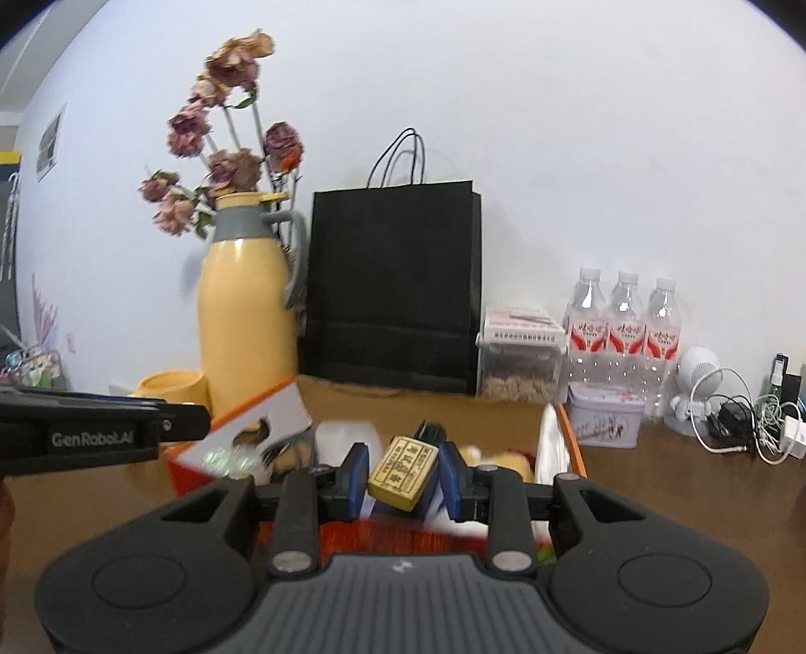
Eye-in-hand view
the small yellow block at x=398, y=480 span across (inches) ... 0.8
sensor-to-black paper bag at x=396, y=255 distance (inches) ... 19.8
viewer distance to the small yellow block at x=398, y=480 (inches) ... 5.2
